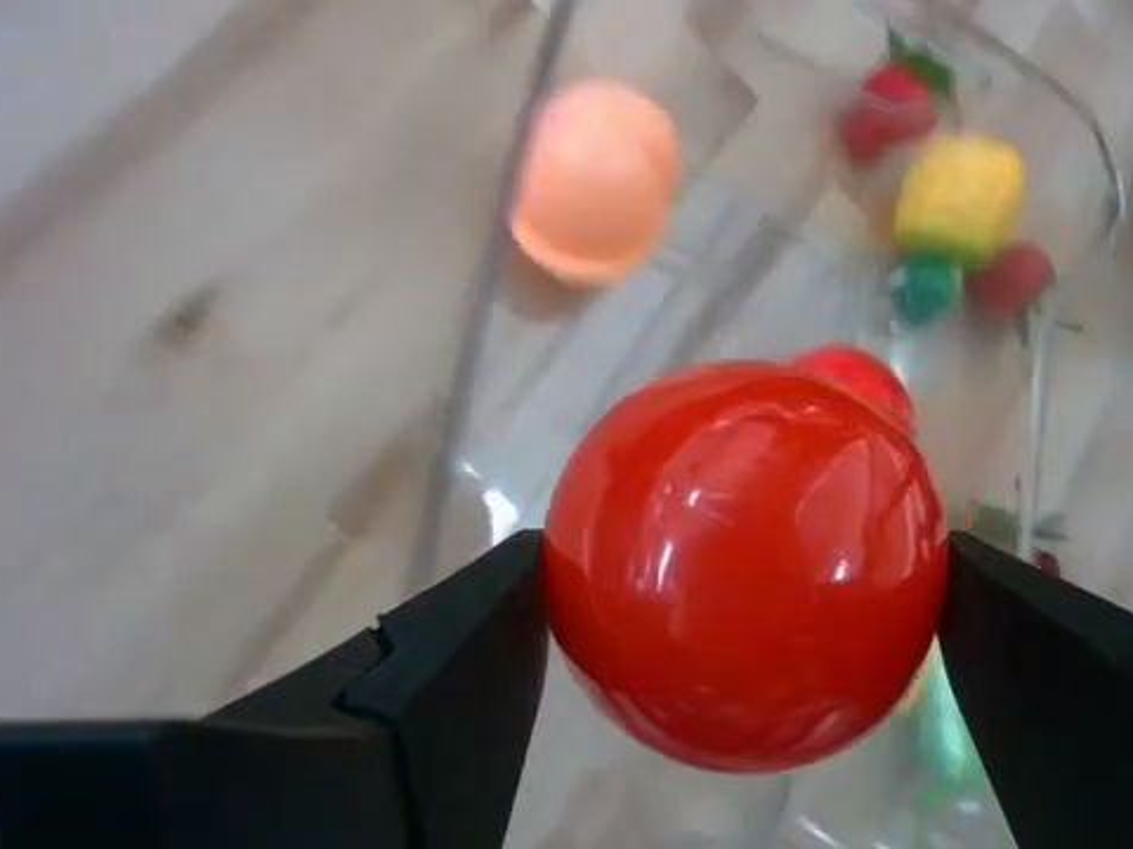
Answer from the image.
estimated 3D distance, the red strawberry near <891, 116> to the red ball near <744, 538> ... 27.1 cm.
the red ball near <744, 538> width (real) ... 4.9 cm.
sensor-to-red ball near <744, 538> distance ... 8.4 cm.
